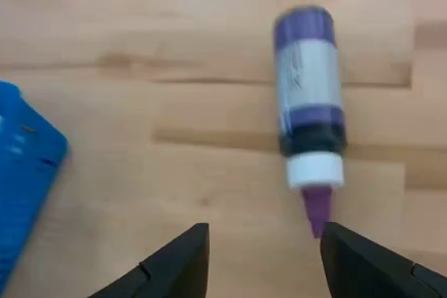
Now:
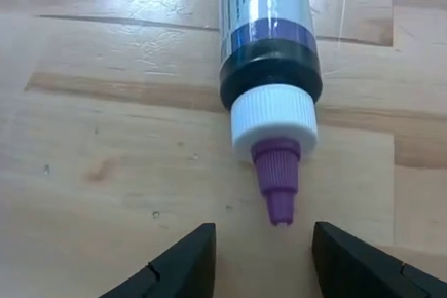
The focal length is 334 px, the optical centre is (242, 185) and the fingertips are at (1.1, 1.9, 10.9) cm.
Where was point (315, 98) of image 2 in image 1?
[343, 152]
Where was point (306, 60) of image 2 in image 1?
[335, 133]
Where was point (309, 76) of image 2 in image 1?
[337, 143]
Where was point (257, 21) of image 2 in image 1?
[299, 108]
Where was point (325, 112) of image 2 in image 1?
[352, 149]
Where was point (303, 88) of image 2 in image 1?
[333, 150]
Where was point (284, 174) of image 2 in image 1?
[321, 209]
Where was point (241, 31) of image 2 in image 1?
[290, 114]
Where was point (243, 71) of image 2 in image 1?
[293, 142]
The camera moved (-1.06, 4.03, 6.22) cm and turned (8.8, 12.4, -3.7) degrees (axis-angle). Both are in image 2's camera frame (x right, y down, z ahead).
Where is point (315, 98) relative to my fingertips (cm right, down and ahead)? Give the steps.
In image 1: (343, 152)
Lens distortion: small
Corrected for the turn = (343, 152) rotated by (-8.8, -12.4, 3.7) degrees = (268, 208)
Parallax in y = 208 - 98 = 110 px
Pixels from centre = 208 - 185 = 23 px
Depth = (focal length · move down - pixels from centre · move ahead) / parallax = (334 · 4.03 - 23 · 6.22) / 110 = (1346.02 - 143.06) / 110 = 1202.96 / 110 = 10.9 cm
Right of the camera = (x - centre x) · depth / focal length = (315 - 242) · 10.9 / 334 = 2.4 cm
Down from the camera = (y - centre y) · depth / focal length = (98 - 185) · 10.9 / 334 = -2.8 cm
Offset = (right, down, depth) - fingertips = (2.4, -2.8, 10.9) - (1.1, 1.9, 10.9) = (1.3, -4.7, 0.0) cm
Would closing now pinch that exact spot? no
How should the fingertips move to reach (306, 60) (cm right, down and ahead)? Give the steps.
In image 1: (335, 133)
Lens distortion: small
Corrected for the turn = (335, 133) rotated by (-8.8, -12.4, 3.7) degrees = (261, 189)
Parallax in y = 189 - 60 = 129 px
Pixels from centre = 189 - 185 = 4 px
Depth = (focal length · move down - pixels from centre · move ahead) / parallax = (334 · 4.03 - 4 · 6.22) / 129 = (1346.02 - 24.88) / 129 = 1321.14 / 129 = 10.2 cm
Right of the camera = (x - centre x) · depth / focal length = (306 - 242) · 10.2 / 334 = 2.0 cm
Down from the camera = (y - centre y) · depth / focal length = (60 - 185) · 10.2 / 334 = -3.8 cm
Offset = (right, down, depth) - fingertips = (2.0, -3.8, 10.2) - (1.1, 1.9, 10.9) = (0.9, -5.7, -0.7) cm
Would closing now pinch that exact spot? no
